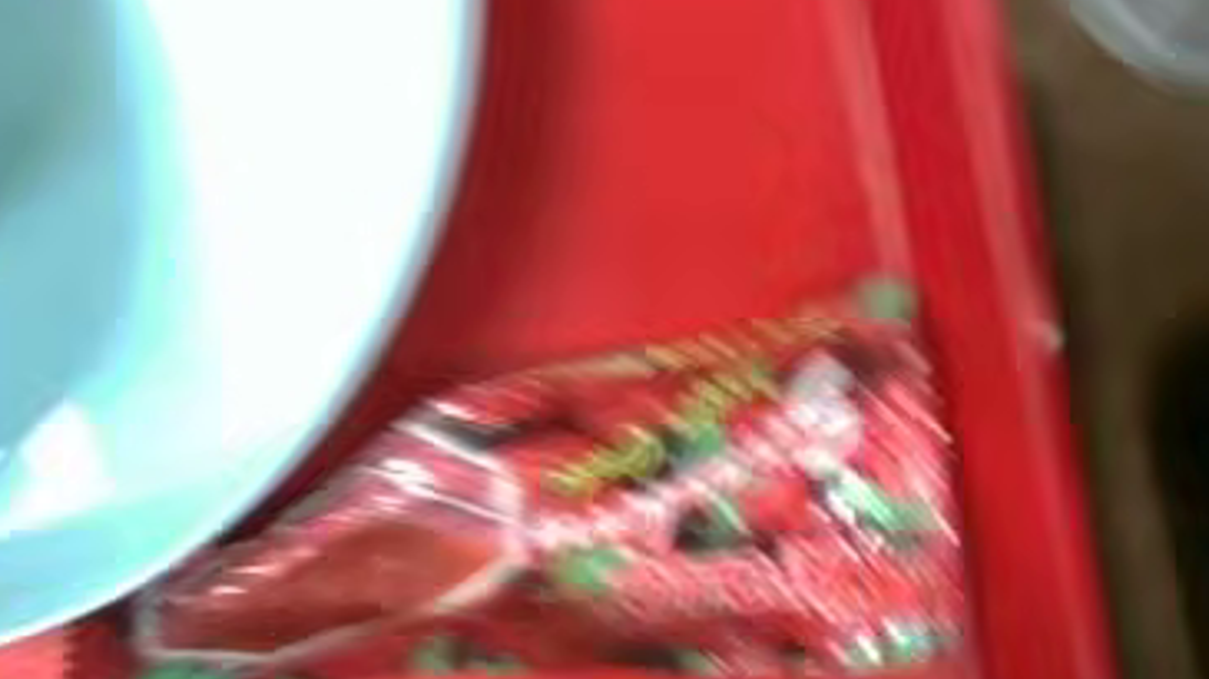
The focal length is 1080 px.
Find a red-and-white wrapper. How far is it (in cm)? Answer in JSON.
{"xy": [571, 524], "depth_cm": 16.3}
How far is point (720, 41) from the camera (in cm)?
16.2
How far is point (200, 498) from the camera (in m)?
0.158
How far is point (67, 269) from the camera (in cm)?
16.5
